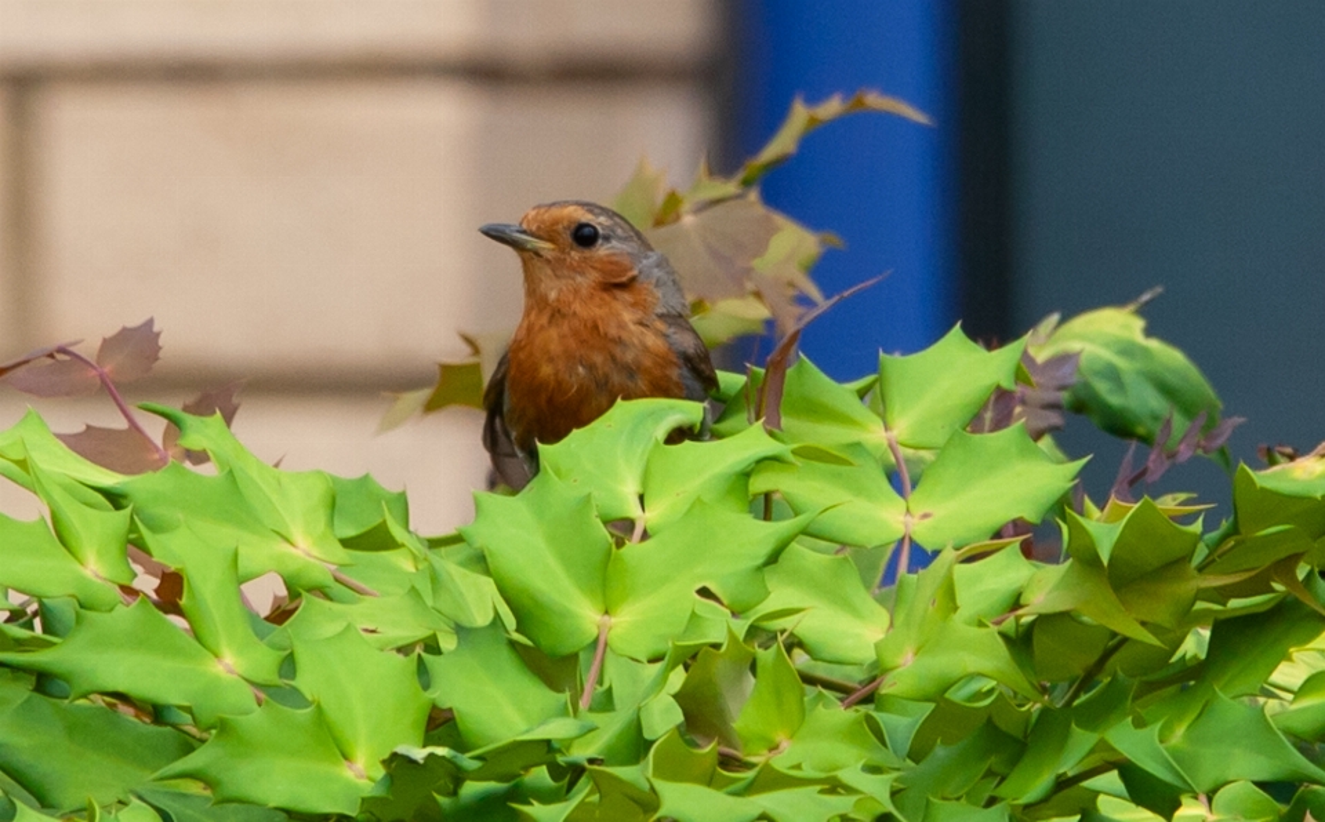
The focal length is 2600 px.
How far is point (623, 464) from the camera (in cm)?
36.3
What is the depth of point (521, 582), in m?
0.34
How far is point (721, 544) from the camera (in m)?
0.35
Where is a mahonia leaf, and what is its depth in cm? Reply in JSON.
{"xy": [817, 119], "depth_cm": 49.3}
